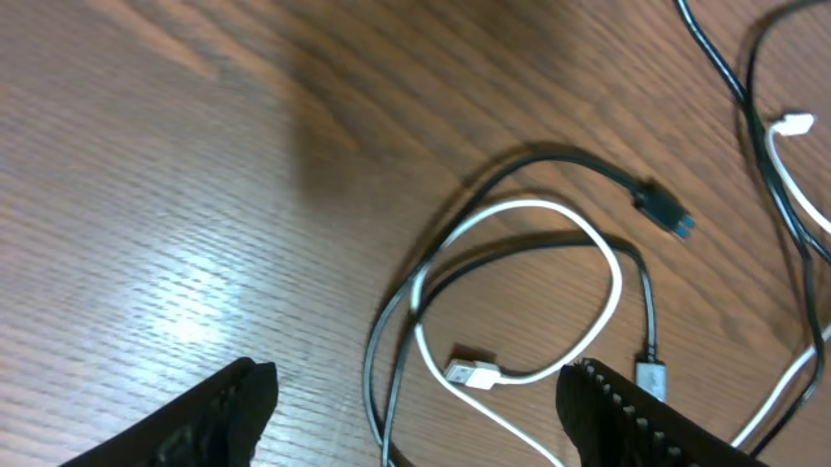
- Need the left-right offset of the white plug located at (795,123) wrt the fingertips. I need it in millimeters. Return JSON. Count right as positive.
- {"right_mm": 208}
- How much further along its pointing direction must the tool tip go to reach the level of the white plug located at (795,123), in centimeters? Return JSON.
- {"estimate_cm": 16.3}
